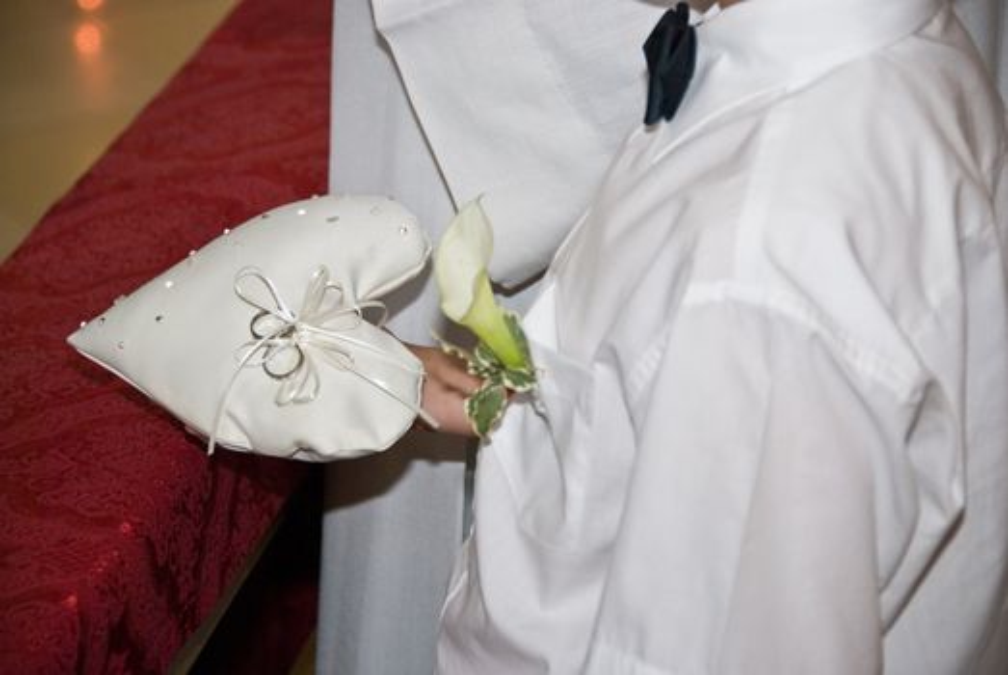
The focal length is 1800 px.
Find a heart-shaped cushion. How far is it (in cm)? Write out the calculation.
Pixel: (278, 332)
Edge pixels: (85, 355), (421, 270)
Apparent size = sqrt((421 - 85)^2 + (355 - 270)^2) = 347 px
Actual size: about 22.0 cm
Depth = focal length * actual size / apparent size = 1800 * 22.0 / 347 = 114.1 cm
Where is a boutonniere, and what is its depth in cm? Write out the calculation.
Pixel: (480, 317)
Edge pixels: (459, 211), (500, 417)
Apparent size = sqrt((500 - 459)^2 + (417 - 211)^2) = 210 px
Actual size: about 12.5 cm
Depth = focal length * actual size / apparent size = 1800 * 12.5 / 210 = 107.1 cm
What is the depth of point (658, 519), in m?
0.992
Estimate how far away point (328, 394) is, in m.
1.123
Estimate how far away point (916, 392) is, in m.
0.964
